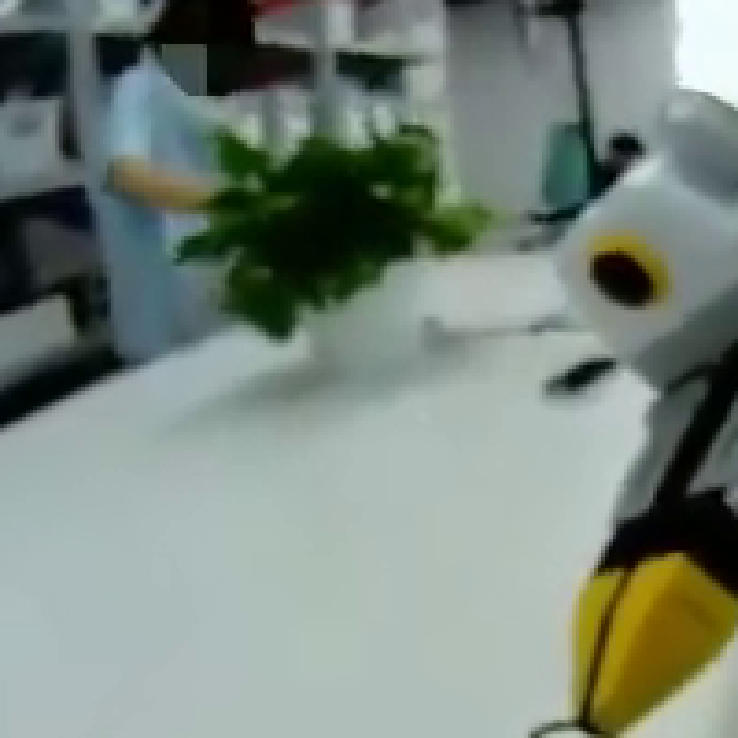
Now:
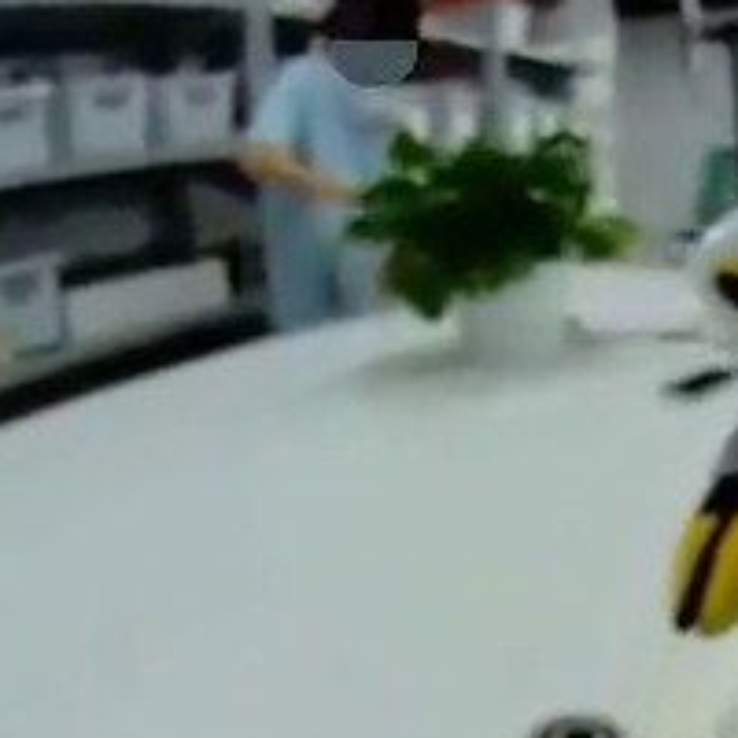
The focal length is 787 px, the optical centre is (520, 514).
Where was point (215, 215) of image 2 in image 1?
[53, 251]
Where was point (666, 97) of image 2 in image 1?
[503, 80]
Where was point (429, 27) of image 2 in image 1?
[262, 30]
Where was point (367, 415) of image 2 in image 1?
[221, 457]
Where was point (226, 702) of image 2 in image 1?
out of view
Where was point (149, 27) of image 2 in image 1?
out of view
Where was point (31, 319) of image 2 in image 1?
out of view
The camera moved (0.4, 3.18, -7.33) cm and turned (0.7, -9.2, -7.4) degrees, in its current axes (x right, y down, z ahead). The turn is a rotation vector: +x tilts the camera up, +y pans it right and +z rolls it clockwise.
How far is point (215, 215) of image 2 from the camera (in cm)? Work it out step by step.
Match in image 1: (53, 251)
Lens distortion: too large to triangulate
Depth ≈ 289.2 cm
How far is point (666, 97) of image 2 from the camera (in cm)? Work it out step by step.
Match in image 1: (503, 80)
Lens distortion: too large to triangulate
Depth ≈ 489.9 cm
